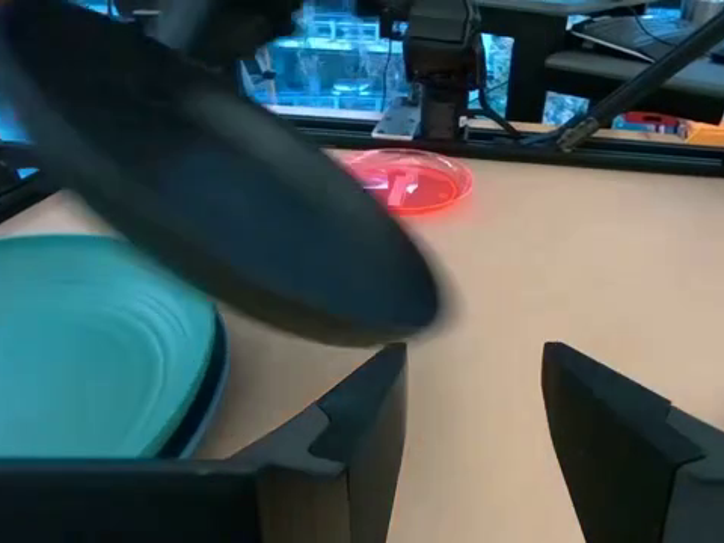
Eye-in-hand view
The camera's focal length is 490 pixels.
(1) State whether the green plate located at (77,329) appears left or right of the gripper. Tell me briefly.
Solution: Easy: left.
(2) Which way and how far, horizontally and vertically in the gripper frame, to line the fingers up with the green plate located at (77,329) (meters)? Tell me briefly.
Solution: You'd move 0.226 metres to the left and 0.077 metres down.
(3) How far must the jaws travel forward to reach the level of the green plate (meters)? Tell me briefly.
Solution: Around 0.171 metres to go.
